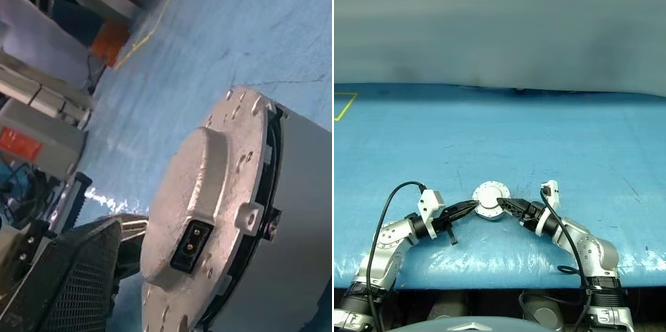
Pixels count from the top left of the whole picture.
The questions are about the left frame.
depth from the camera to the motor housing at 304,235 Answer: About 9.8 cm from the camera.
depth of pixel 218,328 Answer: About 10.2 cm from the camera.
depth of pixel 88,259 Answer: About 8.0 cm from the camera.
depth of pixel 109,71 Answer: About 105.5 cm from the camera.
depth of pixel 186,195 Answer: About 11.7 cm from the camera.
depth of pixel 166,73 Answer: About 45.0 cm from the camera.
